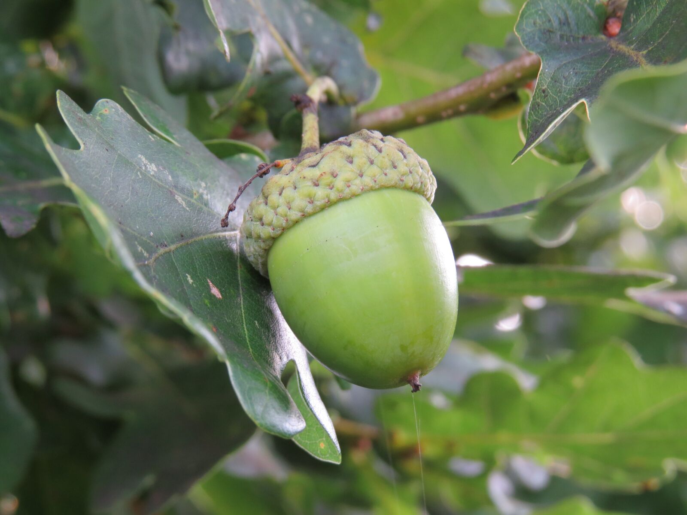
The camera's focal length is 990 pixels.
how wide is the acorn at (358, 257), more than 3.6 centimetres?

no

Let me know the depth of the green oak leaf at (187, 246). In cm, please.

9.8

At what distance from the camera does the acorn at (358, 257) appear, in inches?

3.6

